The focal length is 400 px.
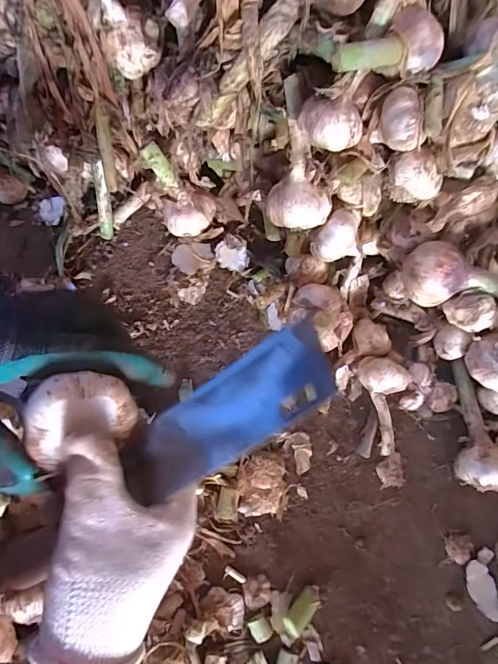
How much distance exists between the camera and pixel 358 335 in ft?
1.491

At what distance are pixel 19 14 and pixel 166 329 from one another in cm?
31.1

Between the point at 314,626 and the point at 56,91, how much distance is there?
571mm

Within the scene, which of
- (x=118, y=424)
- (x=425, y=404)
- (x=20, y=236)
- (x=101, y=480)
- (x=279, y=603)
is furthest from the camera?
(x=20, y=236)

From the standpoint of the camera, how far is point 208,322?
1.594 ft

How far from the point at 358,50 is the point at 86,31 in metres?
0.230

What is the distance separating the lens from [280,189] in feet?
1.354

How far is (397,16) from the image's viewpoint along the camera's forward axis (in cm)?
31.4

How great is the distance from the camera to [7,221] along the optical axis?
51.2 cm

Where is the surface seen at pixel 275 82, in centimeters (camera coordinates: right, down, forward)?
(2.6, -24.5, 39.3)

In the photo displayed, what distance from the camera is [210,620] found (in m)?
0.388

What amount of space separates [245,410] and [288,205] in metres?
0.266

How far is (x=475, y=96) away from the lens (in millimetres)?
323

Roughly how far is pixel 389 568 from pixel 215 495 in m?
0.199

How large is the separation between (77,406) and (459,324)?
0.380 m

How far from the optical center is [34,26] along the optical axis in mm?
322

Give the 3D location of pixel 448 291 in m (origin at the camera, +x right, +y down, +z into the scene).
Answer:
(0.203, -0.041, 0.407)

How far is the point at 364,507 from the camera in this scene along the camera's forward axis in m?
0.434

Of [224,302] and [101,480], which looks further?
[224,302]

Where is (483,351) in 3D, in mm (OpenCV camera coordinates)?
(244, 20, 416)

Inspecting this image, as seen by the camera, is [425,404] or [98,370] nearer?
[98,370]

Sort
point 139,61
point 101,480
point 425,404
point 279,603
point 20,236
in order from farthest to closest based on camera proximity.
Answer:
1. point 20,236
2. point 425,404
3. point 279,603
4. point 139,61
5. point 101,480

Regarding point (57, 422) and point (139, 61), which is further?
point (139, 61)
